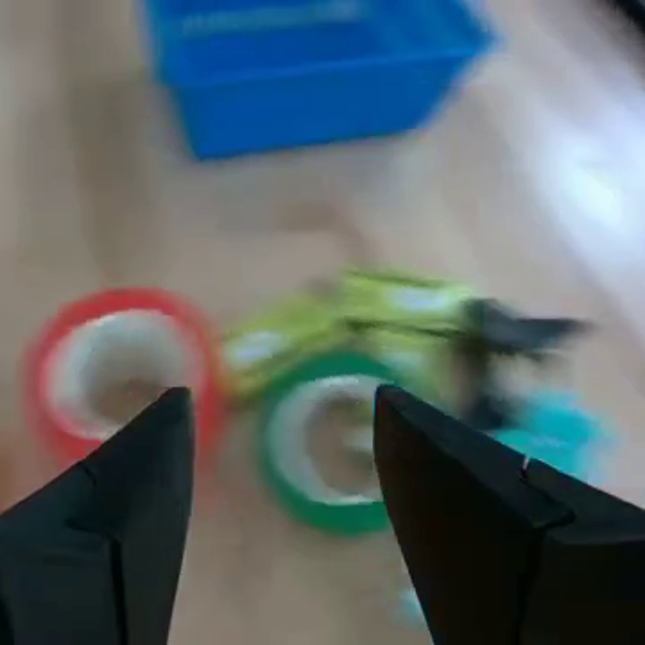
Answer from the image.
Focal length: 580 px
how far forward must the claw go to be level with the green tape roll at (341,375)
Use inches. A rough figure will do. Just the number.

4

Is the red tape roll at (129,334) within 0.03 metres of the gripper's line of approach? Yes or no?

no

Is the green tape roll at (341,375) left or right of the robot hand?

right

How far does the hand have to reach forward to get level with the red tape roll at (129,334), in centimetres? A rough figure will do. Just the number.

9

